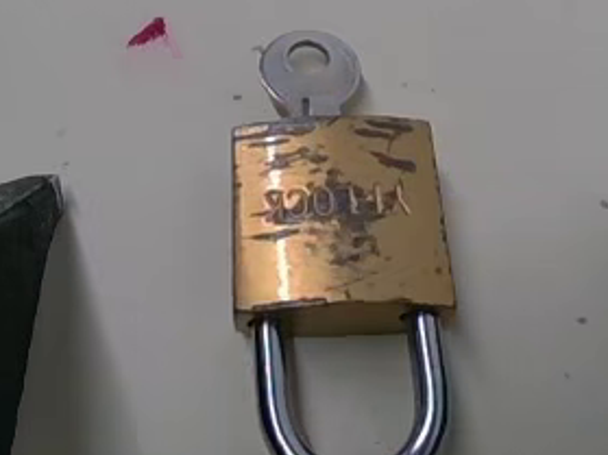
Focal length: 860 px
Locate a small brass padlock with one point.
338,242
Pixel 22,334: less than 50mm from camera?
no
